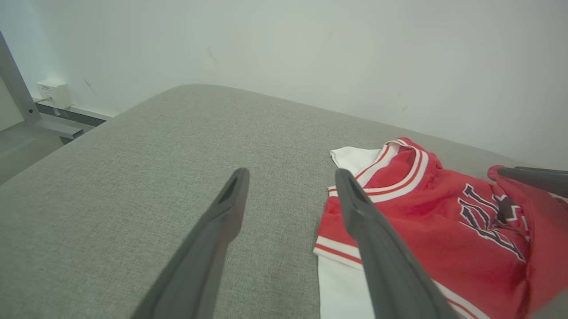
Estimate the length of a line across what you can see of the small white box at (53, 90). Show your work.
True size ~ 10.9 cm
Edge pixels: (50, 78), (59, 108)
Size in pixels = sqrt((59 - 50)**2 + (108 - 78)**2) = 31 px
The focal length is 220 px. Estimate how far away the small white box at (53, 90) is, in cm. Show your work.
Depth = focal length * true size / size in pixels = 220 * 10.9 / 31 = 77.4 cm
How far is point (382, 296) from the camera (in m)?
0.06
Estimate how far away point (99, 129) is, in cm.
30.4
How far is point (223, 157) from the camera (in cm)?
26.7
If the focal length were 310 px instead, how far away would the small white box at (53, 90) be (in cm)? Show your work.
Depth = focal length * true size / size in pixels = 310 * 10.9 / 31 = 109.0 cm
